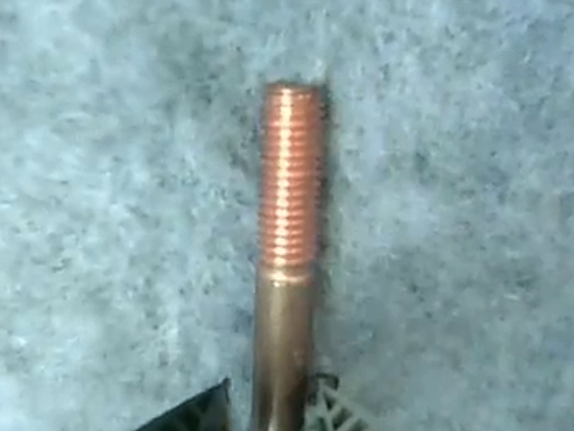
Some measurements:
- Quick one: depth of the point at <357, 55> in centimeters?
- 11.4 cm
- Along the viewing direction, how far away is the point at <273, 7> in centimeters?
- 10.9 cm
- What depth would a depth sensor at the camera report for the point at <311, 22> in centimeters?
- 11.1 cm
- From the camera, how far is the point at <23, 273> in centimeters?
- 11.9 cm
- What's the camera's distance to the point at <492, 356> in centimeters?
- 13.8 cm
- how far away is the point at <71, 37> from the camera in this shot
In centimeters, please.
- 10.7 cm
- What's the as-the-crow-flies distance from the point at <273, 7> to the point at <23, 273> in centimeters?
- 5.8 cm
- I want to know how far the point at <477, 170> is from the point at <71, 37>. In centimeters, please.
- 6.7 cm
